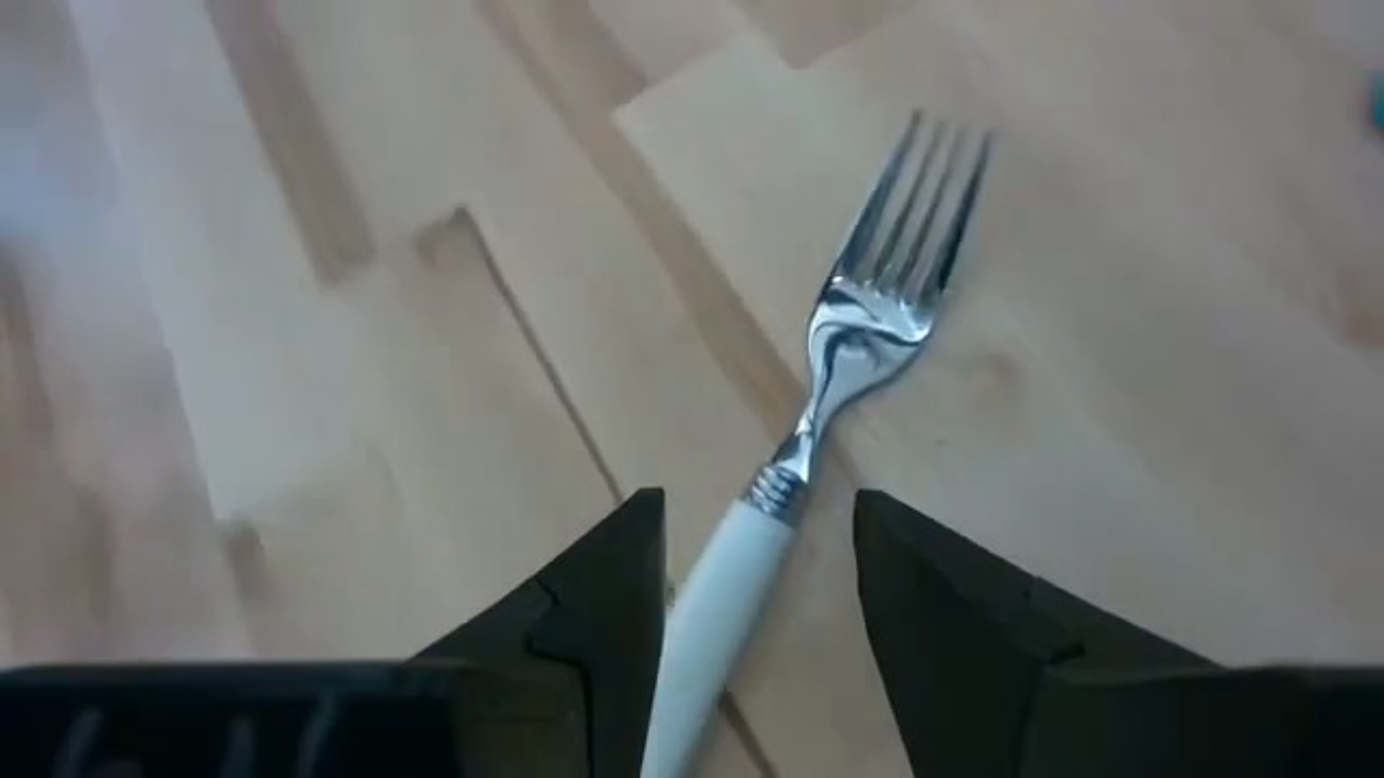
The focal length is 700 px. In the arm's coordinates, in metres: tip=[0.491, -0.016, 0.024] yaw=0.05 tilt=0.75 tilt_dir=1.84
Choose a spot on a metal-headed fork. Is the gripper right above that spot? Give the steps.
Metal-headed fork: at (872, 320)
Spot straight below the gripper: (779, 544)
Gap right in the picture ≈ 0.021 m
Gap up in the picture ≈ 0.045 m
Picture right, in the arm's axes = (cos(yaw), sin(yaw)) = (cos(0.05), sin(0.05)) = (0.999, 0.050)
Picture up, in the arm's axes = (-sin(yaw), cos(yaw)) = (-0.050, 0.999)
Move = gap right · picture right + gap up · picture up = 0.021 · (0.999, 0.050) + 0.045 · (-0.050, 0.999) = (0.019, 0.046) m
Goal = tip + move = (0.491, -0.016) + (0.019, 0.046) = (0.510, 0.030) m
Distance to move = √(0.019² + 0.046²) = 0.050 m
Lined up (within 0.02 m)? 0.050 ≥ 0.02, so no
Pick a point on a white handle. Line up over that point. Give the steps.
White handle: at (719, 604)
Spot straight below the gripper: (779, 544)
Gap right in the picture ≈ -0.012 m
Gap up in the picture ≈ -0.010 m
Picture right, in the arm's axes = (cos(yaw), sin(yaw)) = (cos(0.05), sin(0.05)) = (0.999, 0.050)
Picture up, in the arm's axes = (-sin(yaw), cos(yaw)) = (-0.050, 0.999)
Move = gap right · picture right + gap up · picture up = -0.012 · (0.999, 0.050) + (-0.010) · (-0.050, 0.999) = (-0.011, -0.011) m
Goal = tip + move = (0.491, -0.016) + (-0.011, -0.011) = (0.480, -0.027) m
Distance to move = √((-0.011)² + (-0.011)²) = 0.016 m
Lined up to begin with (within 0.02 m)? 0.016 < 0.02, so yes
